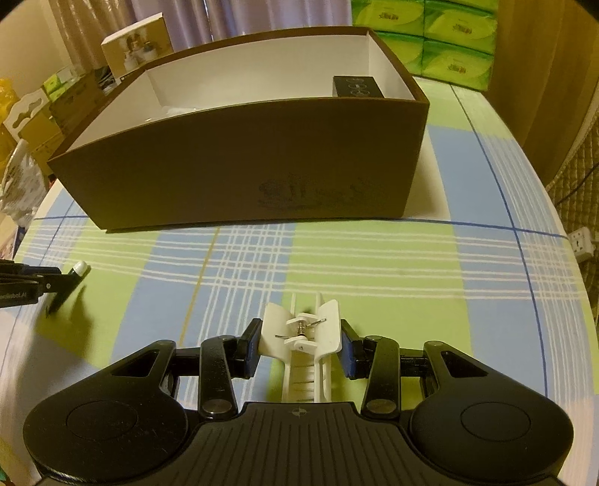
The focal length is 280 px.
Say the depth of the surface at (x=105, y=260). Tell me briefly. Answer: 261 mm from the camera.
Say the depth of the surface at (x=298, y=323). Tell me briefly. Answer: 136 mm from the camera.
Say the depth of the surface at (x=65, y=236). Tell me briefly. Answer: 294 mm from the camera.
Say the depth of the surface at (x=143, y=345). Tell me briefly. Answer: 204 mm from the camera.
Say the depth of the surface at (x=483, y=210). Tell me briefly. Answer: 239 mm from the camera.
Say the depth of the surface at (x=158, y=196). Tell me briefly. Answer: 230 mm from the camera.
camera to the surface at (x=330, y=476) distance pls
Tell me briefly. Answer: 38 mm.
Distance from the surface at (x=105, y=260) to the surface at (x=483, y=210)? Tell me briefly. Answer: Estimated: 411 mm.
